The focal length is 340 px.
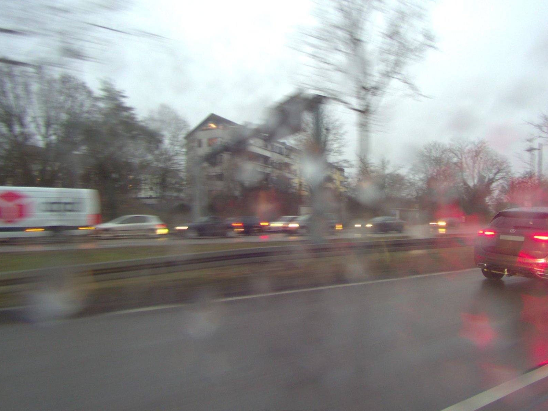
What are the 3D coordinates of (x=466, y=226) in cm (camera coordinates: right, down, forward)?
(370, 39, 625)

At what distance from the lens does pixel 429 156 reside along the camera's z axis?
5119 centimetres

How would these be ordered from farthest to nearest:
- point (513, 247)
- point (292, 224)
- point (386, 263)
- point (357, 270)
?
point (292, 224), point (386, 263), point (357, 270), point (513, 247)

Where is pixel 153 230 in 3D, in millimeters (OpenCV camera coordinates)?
(-7671, 1548, 22172)

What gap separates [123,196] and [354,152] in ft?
94.5

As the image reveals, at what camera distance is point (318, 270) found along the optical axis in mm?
7378

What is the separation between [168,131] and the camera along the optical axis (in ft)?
136

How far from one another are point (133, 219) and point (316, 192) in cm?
1315

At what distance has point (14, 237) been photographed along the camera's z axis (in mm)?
16233

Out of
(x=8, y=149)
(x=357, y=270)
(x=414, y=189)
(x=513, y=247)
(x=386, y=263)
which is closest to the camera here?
(x=513, y=247)

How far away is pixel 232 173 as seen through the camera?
43042 mm

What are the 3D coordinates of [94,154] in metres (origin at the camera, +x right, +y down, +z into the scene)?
(-18.22, -5.00, 35.59)

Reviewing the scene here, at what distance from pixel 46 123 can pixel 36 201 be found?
4133cm

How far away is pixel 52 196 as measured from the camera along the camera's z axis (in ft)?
56.0

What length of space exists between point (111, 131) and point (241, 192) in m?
17.5

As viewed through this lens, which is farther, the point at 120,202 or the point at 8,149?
the point at 120,202

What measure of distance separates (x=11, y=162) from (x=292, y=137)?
31.7 m

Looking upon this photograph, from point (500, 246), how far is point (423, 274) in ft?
6.39

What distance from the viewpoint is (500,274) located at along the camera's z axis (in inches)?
225

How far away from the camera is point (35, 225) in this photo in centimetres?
1662

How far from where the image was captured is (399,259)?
8.74m

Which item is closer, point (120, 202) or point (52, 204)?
point (52, 204)

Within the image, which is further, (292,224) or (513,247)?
(292,224)
